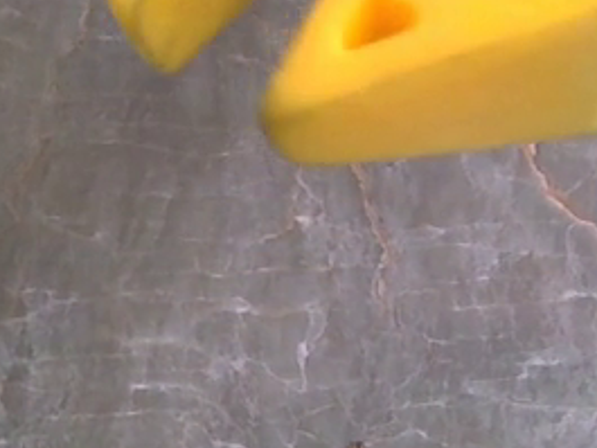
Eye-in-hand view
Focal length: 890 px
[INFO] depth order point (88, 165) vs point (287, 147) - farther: Point (88, 165).
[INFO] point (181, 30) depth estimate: 9.6 cm.
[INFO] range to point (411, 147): 8.8 cm.
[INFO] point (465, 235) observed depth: 27.2 cm.
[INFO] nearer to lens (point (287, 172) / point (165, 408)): Point (165, 408).
